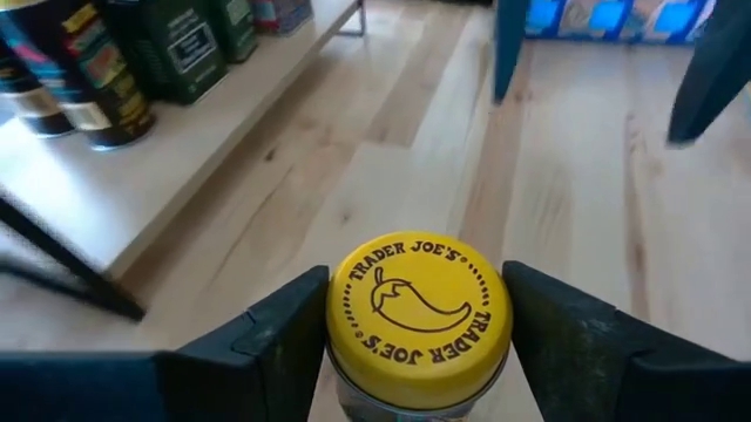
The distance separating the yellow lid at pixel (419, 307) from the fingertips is 2.2 cm.
